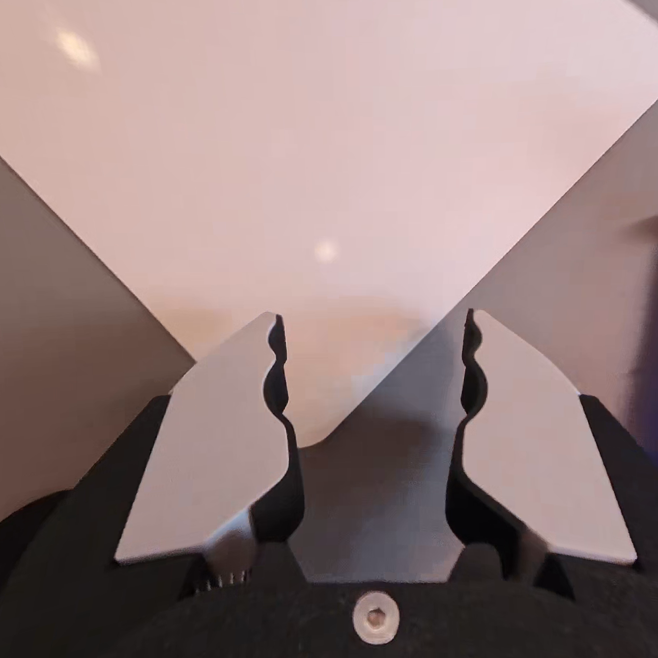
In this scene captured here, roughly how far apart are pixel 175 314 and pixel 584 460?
0.165 meters

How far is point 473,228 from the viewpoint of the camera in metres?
0.158

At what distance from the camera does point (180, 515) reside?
0.068 meters

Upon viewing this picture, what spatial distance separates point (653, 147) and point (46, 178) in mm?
264

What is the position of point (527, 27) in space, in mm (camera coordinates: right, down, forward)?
(83, -126, 159)

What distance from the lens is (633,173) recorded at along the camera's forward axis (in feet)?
0.478

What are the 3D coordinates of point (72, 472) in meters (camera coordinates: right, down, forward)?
(-0.111, 0.064, 0.189)

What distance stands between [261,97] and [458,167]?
92 millimetres

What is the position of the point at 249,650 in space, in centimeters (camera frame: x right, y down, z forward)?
(-0.9, 3.8, 4.7)

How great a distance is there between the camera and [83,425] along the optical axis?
190 millimetres

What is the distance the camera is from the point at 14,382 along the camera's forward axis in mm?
199

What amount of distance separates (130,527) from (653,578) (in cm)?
8.0

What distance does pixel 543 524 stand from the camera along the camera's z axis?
0.059 m

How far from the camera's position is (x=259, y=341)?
0.112 meters

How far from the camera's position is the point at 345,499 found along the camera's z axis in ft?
0.528

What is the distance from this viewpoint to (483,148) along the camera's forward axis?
159 mm

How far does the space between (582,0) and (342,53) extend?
101mm
